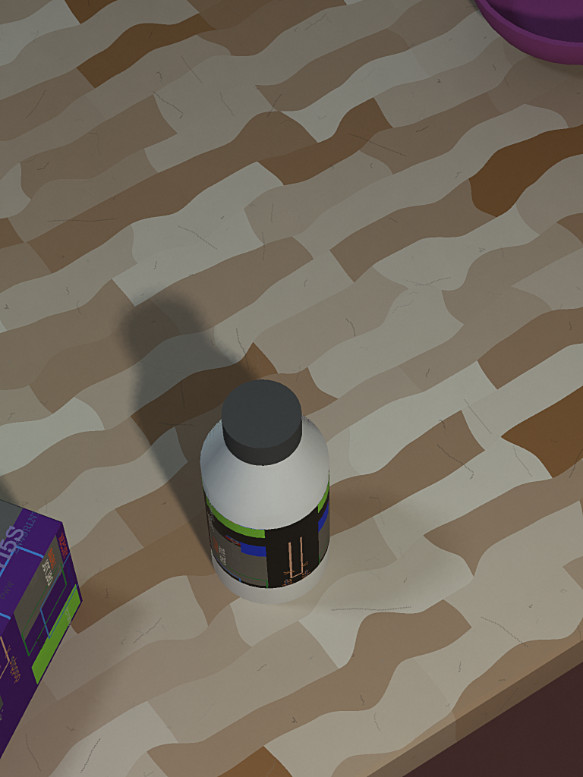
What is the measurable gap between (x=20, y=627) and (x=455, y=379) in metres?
0.234

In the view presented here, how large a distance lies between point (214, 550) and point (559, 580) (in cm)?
14.4

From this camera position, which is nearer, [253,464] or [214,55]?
[253,464]

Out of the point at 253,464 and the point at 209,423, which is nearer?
the point at 253,464

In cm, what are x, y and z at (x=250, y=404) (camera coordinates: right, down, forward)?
(-1.5, 0.6, 72.7)

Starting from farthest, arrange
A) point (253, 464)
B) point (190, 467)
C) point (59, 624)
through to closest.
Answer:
point (190, 467)
point (59, 624)
point (253, 464)

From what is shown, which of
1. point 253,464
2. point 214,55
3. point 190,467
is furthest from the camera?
point 214,55

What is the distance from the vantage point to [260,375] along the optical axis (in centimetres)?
86.5

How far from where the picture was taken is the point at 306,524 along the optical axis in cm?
75.8

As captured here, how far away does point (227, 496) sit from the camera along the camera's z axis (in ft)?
2.431

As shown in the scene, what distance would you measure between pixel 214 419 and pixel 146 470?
0.126 feet

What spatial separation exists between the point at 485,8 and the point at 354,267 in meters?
0.143

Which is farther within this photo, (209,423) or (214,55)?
(214,55)

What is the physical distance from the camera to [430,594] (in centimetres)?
80.6

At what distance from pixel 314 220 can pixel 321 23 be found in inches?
4.83

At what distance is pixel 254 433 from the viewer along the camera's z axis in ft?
2.362

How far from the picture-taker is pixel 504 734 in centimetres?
171.5

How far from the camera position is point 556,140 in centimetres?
93.2

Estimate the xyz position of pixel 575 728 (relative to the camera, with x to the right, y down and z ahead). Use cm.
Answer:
(25.1, 30.0, 171.7)

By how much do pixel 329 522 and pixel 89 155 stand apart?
0.810 feet

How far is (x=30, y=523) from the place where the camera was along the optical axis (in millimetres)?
748

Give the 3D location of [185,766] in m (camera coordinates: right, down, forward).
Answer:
(-0.042, 0.149, 0.769)

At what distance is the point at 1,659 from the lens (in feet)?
2.404
